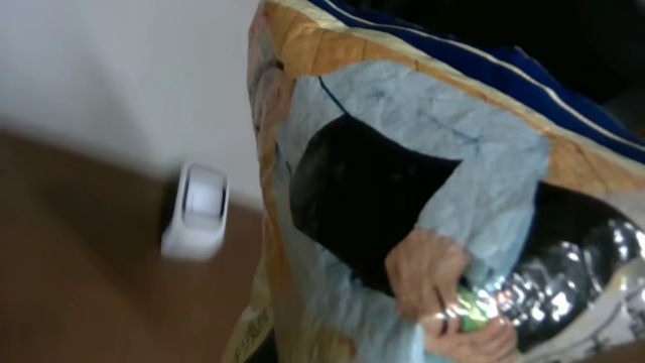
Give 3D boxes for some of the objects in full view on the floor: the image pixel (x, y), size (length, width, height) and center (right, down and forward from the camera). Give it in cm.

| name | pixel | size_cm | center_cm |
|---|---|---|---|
| white plastic device | [196, 229] | [11.9, 8.9, 8.6] | [-21.2, 5.2, 54.3] |

